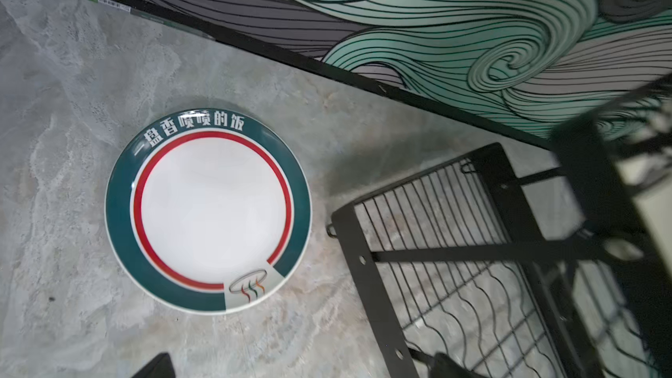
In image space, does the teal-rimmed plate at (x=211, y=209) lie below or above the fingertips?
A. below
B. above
B
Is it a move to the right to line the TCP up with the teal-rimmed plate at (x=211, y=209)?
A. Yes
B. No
B
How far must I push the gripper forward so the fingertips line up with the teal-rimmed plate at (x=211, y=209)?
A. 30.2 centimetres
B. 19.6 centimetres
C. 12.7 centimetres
B
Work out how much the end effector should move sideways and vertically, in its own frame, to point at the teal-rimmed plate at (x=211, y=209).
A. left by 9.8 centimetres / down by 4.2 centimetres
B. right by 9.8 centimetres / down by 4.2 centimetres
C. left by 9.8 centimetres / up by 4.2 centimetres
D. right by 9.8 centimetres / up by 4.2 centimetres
A
